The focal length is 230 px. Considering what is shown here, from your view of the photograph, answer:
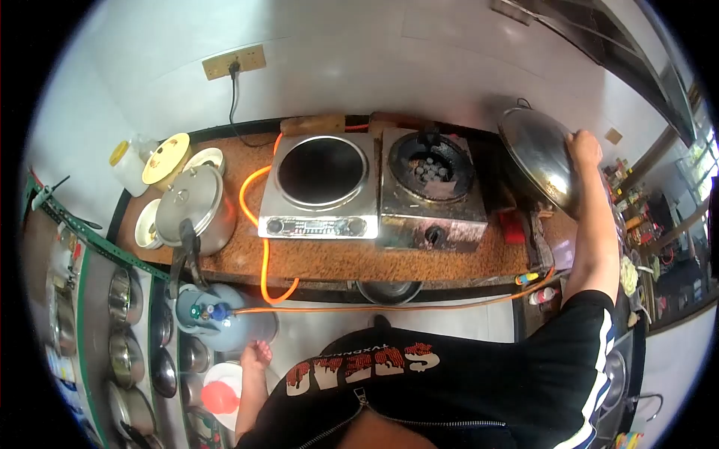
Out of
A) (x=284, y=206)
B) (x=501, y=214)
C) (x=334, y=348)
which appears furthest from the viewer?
(x=501, y=214)

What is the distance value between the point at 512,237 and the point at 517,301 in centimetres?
93.6

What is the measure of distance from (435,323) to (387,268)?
2.929ft

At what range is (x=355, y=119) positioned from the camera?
1601 mm

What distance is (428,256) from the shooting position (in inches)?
26.18

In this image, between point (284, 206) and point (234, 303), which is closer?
point (284, 206)

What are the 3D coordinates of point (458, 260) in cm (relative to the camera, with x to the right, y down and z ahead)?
(25.8, 10.2, 66.6)

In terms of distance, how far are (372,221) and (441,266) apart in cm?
24.4

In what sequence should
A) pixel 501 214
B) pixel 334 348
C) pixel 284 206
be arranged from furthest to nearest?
pixel 501 214 → pixel 284 206 → pixel 334 348

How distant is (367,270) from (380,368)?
38.4cm

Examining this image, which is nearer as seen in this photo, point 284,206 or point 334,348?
point 334,348

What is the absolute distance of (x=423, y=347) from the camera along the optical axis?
286 millimetres

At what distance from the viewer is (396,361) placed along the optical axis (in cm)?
26.9

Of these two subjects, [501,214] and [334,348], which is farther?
[501,214]

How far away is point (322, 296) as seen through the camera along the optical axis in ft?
4.175

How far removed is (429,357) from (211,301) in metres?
0.905

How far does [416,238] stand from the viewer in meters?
0.615

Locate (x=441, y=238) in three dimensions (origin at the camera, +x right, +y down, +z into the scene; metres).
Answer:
(0.186, 0.031, 0.614)

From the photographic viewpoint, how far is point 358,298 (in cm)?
127.3

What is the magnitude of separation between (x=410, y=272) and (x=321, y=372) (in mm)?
419

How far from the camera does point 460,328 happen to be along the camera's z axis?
4.263ft

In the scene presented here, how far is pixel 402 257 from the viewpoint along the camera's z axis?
0.658 metres

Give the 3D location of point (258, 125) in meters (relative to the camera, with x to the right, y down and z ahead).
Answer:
(-0.475, -0.417, 0.799)
